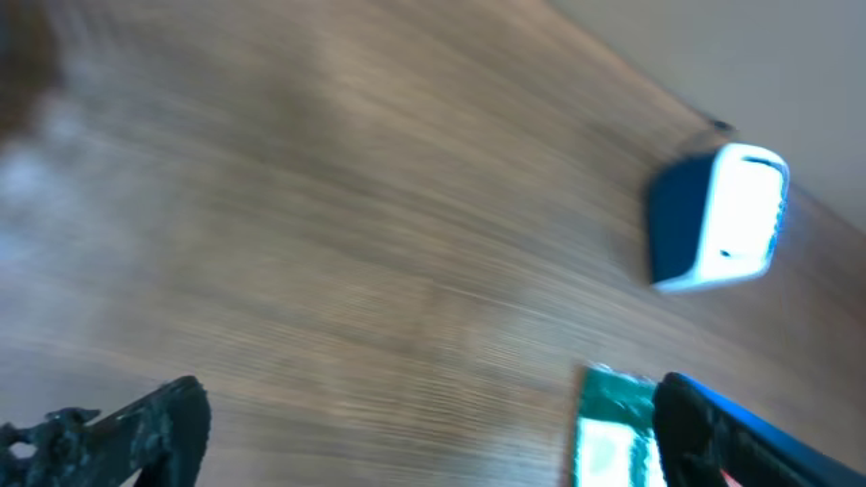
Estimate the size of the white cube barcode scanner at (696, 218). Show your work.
True size ≈ 11.4 cm
Edges: (648, 222), (783, 211)
Size in the image = √((783 - 648)² + (222 - 211)²) = 135 px
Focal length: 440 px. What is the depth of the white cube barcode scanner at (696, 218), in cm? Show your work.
Depth = focal length × true size / size in the image = 440 × 11.4 / 135 = 37.2 cm
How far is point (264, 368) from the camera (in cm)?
25.1
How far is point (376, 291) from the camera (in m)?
0.29
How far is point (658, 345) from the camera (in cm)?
40.1
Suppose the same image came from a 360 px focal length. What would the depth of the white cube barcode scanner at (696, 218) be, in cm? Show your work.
Depth = focal length × true size / size in the image = 360 × 11.4 / 135 = 30.4 cm
